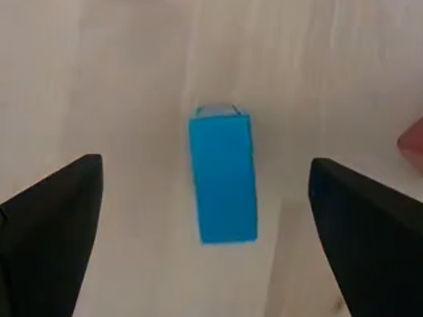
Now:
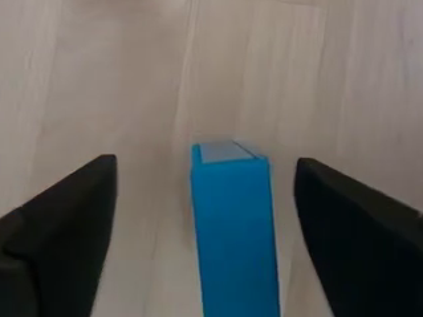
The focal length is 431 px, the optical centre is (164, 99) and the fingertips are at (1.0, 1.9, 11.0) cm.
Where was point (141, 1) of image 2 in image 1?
out of view
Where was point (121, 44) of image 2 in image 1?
[135, 23]
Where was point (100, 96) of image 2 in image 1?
[117, 69]
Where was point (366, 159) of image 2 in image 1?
[345, 117]
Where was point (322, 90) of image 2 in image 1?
[309, 59]
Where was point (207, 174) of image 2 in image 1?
[199, 128]
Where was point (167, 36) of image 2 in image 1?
[175, 15]
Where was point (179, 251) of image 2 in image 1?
[183, 186]
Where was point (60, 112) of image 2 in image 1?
[84, 84]
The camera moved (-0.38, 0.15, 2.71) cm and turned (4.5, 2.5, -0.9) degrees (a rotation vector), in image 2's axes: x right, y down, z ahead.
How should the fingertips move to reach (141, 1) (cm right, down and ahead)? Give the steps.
Match in image 1: out of view, so can't triangulate
Depth ≈ 15.2 cm
Right of the camera = (x - centre x) × depth / focal length = (141 - 164) × 15.2 / 431 = -0.8 cm
Down from the camera = (y - centre y) × depth / focal length = (1 - 99) × 15.2 / 431 = -3.5 cm
Offset = (right, down, depth) - fingertips = (-0.8, -3.5, 15.2) - (1.0, 1.9, 11.0) = (-1.8, -5.4, 4.2) cm
Between the fingers? no
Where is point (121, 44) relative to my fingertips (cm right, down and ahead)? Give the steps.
Match in image 1: (135, 23)
Lens distortion: small, but the parallax is too slight for a reliable depth
Depth ≈ 15.2 cm
Right of the camera = (x - centre x) × depth / focal length = (121 - 164) × 15.2 / 431 = -1.5 cm
Down from the camera = (y - centre y) × depth / focal length = (44 - 99) × 15.2 / 431 = -1.9 cm
Offset = (right, down, depth) - fingertips = (-1.5, -1.9, 15.2) - (1.0, 1.9, 11.0) = (-2.5, -3.8, 4.2) cm
Between the fingers? no
